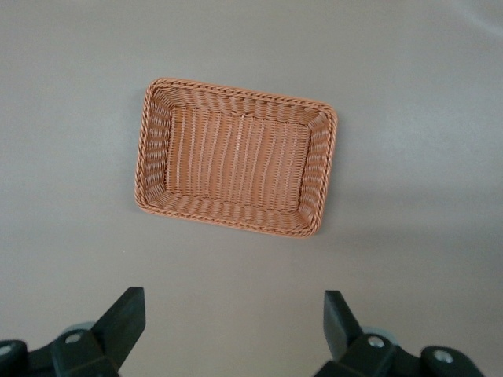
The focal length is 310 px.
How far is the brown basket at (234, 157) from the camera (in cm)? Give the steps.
Real size ~ 34.5 cm
Edges: (139, 142), (328, 172)
Size in the image = sqrt((328 - 139)**2 + (172 - 142)**2) = 191 px
Depth = focal length * real size / size in the image = 310 * 34.5 / 191 = 56.0 cm
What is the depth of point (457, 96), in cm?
57.8
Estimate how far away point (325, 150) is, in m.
0.54
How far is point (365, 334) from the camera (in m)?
0.11
